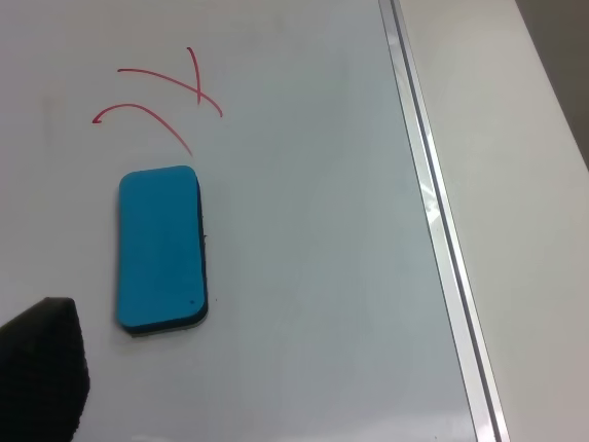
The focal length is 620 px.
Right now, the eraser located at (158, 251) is 11.8 inches from the gripper tips.
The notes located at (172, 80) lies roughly 17.6 inches from the fingertips.
